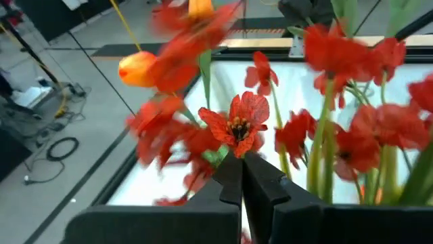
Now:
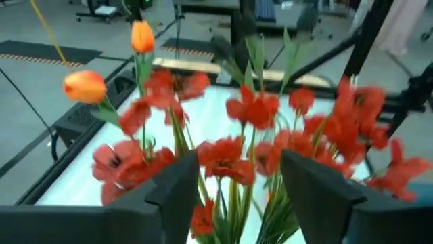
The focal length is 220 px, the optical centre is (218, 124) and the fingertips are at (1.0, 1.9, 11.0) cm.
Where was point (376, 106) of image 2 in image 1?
out of view
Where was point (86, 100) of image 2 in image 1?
[141, 84]
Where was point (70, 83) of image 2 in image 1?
[123, 67]
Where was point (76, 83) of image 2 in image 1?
[129, 66]
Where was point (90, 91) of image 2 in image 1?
[143, 73]
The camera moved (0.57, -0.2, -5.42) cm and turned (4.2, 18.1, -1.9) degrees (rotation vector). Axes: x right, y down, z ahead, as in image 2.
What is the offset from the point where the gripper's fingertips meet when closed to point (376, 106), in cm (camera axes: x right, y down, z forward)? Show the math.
Same point in image 1: out of view, so can't triangulate
Depth ≈ 18.4 cm
Right of the camera ≈ 13.4 cm
Down from the camera ≈ -1.5 cm
Offset = (right, down, depth) - fingertips = (13.4, -1.5, 18.4) - (1.0, 1.9, 11.0) = (12.4, -3.4, 7.4) cm
Between the fingers? no
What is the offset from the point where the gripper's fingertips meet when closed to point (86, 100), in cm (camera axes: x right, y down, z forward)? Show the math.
Same point in image 1: (141, 84)
Lens distortion: small
Corrected for the turn = (141, 84) rotated by (-4.2, -18.1, 1.9) degrees = (53, 91)
Parallax in x = 53 - 86 = -33 px
Pixels from centre = 53 - 218 = -165 px
Depth = (focal length * move right - pixels from centre * move ahead) / parallax = (220 * 0.57 - (-165) * (-5.42)) / (-33) = (125.4 - 894.3) / (-33) = -768.9 / (-33) = 23.3 cm
Right of the camera = (x - centre x) * depth / focal length = (86 - 218) * 23.3 / 220 = -14.0 cm
Down from the camera = (y - centre y) * depth / focal length = (100 - 124) * 23.3 / 220 = -2.5 cm
Offset = (right, down, depth) - fingertips = (-14.0, -2.5, 23.3) - (1.0, 1.9, 11.0) = (-15.0, -4.4, 12.3) cm
Between the fingers? no
